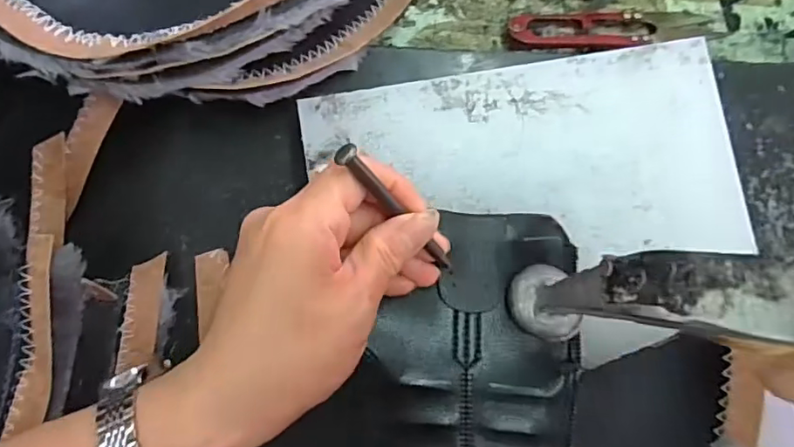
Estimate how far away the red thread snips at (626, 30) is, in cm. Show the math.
Edge pixels: (505, 35), (713, 24)
Actual size: about 12.0 cm
Size in the image = sqrt((713 - 505)^2 + (35 - 24)^2) = 208 px
Focal length: about 540 px
Depth = focal length * actual size / size in the image = 540 * 12.0 / 208 = 31.2 cm
